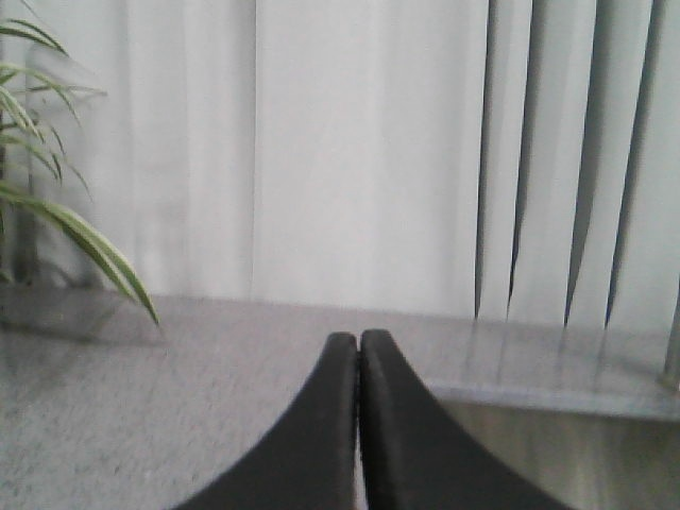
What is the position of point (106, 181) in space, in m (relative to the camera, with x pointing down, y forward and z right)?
(-0.061, 0.621, -0.258)

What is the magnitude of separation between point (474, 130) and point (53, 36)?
1.574 ft

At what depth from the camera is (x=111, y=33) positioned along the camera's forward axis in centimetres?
58.2

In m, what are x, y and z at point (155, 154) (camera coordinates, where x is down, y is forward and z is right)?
(-0.090, 0.605, -0.195)

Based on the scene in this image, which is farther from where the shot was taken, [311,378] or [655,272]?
[655,272]

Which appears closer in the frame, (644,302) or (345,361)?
(345,361)

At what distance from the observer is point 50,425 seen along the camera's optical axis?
0.368 metres

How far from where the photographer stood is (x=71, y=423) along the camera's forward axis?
14.60 inches

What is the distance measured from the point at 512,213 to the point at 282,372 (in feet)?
1.025

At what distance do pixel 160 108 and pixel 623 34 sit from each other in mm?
496

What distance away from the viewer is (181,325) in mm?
547

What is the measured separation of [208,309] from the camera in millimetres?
594

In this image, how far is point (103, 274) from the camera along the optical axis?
64.9 cm

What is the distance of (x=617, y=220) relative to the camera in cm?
57.3

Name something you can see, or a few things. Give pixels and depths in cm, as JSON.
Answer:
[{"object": "speckled grey countertop", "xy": [129, 426], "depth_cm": 37.2}]

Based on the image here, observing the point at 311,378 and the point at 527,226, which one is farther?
the point at 527,226

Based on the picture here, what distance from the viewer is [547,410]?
0.463 m

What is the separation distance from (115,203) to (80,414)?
11.95 inches
